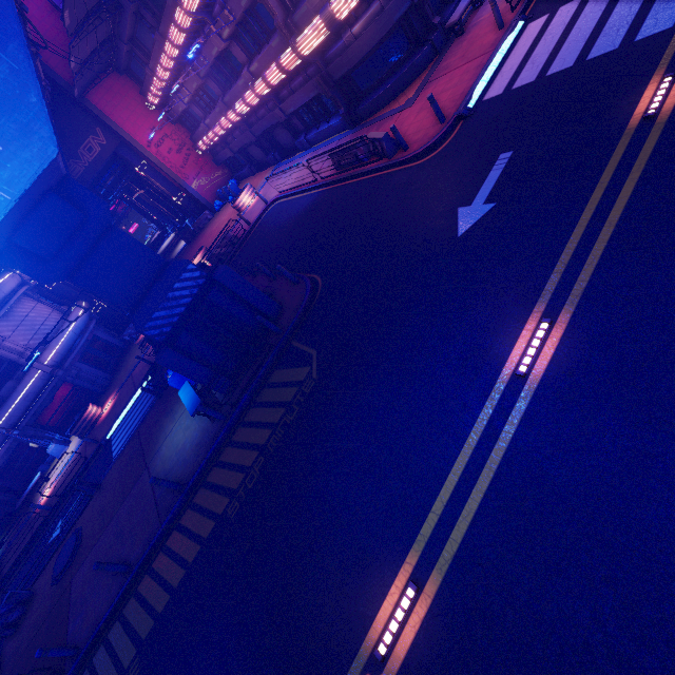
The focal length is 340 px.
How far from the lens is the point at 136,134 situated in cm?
2916

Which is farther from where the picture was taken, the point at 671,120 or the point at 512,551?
the point at 671,120

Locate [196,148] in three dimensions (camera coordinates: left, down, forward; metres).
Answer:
(13.06, -17.56, 31.30)

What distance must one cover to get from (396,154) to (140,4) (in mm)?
19493

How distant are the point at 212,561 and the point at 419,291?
895cm

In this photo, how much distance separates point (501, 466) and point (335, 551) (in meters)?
3.64

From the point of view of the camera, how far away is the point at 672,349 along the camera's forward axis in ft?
15.9

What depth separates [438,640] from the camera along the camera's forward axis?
491 cm

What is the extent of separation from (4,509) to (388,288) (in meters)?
32.4

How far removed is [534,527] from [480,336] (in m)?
3.50

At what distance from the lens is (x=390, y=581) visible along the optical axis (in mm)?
5746

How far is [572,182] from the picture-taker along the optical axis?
24.5ft

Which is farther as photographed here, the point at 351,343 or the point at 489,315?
the point at 351,343

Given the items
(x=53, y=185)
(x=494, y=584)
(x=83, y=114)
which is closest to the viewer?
(x=494, y=584)

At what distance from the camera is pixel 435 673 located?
15.6 ft

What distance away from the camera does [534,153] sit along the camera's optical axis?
8719mm

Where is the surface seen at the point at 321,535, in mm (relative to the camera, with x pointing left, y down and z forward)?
(345, 4168, 7113)

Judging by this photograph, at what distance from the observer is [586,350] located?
557 centimetres

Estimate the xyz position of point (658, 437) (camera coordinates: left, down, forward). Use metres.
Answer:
(-4.26, 1.32, 4.48)

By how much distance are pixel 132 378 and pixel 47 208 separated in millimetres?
16497

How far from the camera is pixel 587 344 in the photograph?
221 inches

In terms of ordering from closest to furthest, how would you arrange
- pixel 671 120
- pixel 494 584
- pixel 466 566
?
pixel 494 584 < pixel 466 566 < pixel 671 120

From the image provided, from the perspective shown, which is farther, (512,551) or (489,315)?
(489,315)
